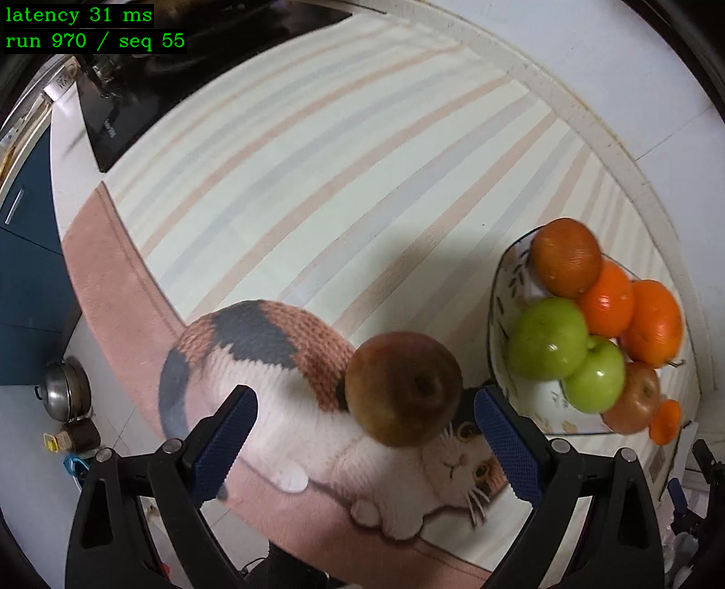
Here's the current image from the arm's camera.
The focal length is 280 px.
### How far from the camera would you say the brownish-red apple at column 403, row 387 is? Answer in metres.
about 0.120 meters

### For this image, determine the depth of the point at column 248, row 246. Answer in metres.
about 0.180 meters

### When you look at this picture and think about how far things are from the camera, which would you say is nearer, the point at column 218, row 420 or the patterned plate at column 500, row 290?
the point at column 218, row 420

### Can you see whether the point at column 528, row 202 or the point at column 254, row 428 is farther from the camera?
the point at column 528, row 202

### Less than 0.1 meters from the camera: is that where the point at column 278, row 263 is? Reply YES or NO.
NO

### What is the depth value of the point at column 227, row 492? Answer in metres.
about 0.152 meters

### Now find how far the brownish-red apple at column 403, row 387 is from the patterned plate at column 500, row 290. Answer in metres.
about 0.099 meters

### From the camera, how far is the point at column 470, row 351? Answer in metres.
about 0.183 meters

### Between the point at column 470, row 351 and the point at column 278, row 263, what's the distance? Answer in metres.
about 0.145 meters

